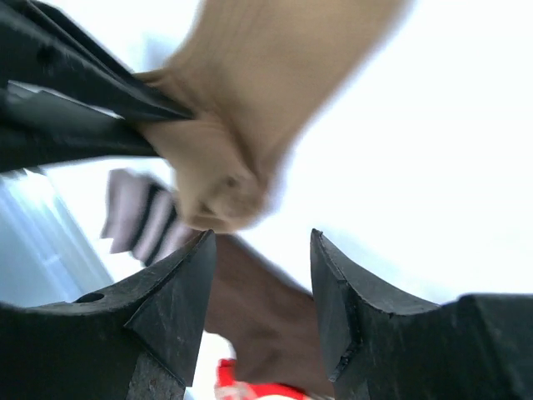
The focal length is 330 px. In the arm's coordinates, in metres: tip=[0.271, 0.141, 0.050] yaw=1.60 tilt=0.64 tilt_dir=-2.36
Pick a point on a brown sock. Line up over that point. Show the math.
Brown sock: at (260, 62)
Going straight down, the gripper lands at: (298, 204)
Error right in the picture ≈ -0.017 m
Error up in the picture ≈ 0.074 m
Picture right, in the arm's axes = (cos(yaw), sin(yaw)) = (cos(1.60), sin(1.60)) = (-0.029, 1.000)
Picture up, in the arm's axes = (-sin(yaw), cos(yaw)) = (-1.000, -0.029)
Move = error right × picture right + error up × picture up = -0.017 × (-0.029, 1.000) + 0.074 × (-1.000, -0.029) = (-0.074, -0.019) m
Goal = tip + move = (0.271, 0.141) + (-0.074, -0.019) = (0.197, 0.122) m
Length of the move = √((-0.074)² + (-0.019)²) = 0.076 m
Lined up to begin with (within 0.02 m)? 0.076 ≥ 0.02, so no
